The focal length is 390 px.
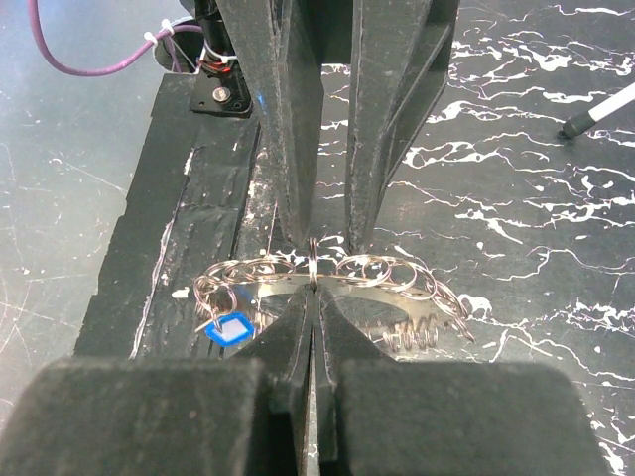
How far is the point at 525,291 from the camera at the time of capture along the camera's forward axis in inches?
13.46

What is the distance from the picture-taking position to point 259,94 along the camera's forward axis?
4.35 inches

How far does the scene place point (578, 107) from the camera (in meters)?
0.417

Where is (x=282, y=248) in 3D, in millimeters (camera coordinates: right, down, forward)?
(-33, 6, 366)

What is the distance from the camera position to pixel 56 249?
1.228 feet

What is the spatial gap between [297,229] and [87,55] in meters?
0.497

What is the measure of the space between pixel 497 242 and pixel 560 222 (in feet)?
0.215

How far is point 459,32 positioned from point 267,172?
29.4cm

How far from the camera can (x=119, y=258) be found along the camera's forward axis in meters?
0.367

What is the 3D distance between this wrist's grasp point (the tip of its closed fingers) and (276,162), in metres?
0.055

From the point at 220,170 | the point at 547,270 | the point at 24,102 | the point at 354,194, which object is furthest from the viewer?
the point at 24,102

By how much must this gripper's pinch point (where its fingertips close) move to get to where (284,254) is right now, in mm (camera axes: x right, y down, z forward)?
(-30, -8, 214)

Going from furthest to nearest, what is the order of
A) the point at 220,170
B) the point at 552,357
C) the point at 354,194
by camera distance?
the point at 220,170 → the point at 552,357 → the point at 354,194

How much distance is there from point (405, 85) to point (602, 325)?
327mm

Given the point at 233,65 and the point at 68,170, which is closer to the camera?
the point at 68,170

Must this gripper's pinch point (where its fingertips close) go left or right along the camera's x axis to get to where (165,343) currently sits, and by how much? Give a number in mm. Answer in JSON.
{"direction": "left", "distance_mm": 132}

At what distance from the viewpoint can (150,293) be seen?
1.158 feet

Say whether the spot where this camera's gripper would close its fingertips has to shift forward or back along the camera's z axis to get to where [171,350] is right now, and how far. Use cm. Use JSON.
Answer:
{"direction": "forward", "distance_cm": 18.7}

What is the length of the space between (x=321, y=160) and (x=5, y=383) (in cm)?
34.7

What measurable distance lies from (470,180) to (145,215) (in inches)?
12.81

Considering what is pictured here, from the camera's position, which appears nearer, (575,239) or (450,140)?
(575,239)

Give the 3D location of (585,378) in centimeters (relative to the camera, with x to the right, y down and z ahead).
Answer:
(21.8, 11.1, 31.3)

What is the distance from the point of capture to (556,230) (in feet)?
1.192

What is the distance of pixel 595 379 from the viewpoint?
1.024 feet

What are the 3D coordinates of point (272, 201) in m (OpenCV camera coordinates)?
(-0.046, -0.040, 0.393)

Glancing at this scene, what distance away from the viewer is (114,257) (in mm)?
368

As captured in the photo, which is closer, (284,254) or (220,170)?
(284,254)
